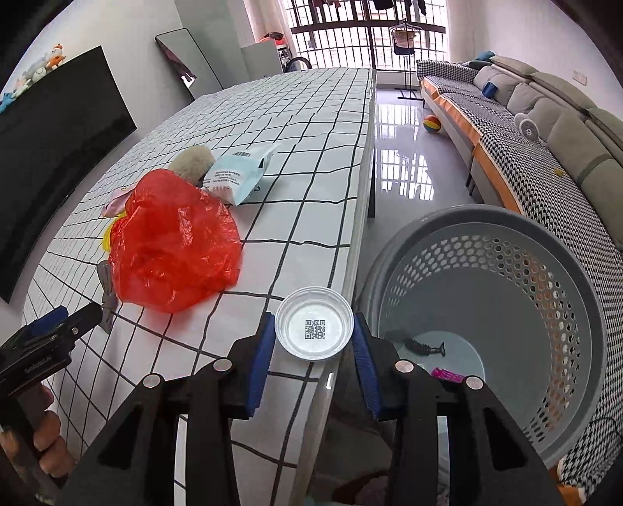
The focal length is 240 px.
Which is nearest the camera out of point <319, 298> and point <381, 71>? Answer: Point <319, 298>
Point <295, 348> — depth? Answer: 0.120 meters
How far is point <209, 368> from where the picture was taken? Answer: 0.073 meters
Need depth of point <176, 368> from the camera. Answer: 0.133 meters
